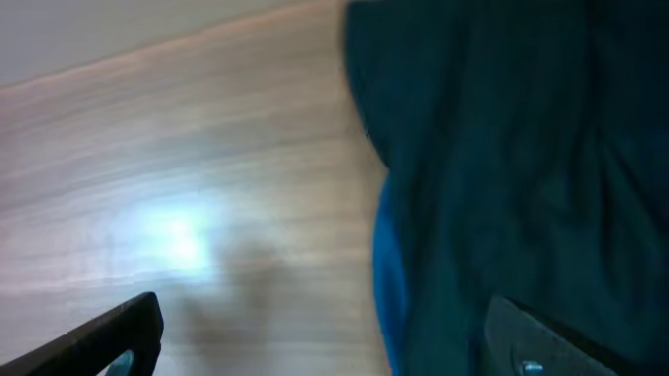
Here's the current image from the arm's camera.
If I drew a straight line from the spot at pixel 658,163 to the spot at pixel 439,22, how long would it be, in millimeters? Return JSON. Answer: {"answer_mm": 227}
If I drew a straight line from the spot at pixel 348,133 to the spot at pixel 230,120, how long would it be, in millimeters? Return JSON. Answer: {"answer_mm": 171}
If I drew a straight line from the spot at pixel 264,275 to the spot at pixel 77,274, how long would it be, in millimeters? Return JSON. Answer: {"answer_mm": 284}
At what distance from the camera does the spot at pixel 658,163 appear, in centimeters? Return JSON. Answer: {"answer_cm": 26.4}
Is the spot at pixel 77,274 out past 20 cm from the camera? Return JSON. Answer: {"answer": true}
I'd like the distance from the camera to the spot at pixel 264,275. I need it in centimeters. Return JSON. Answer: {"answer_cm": 39.8}
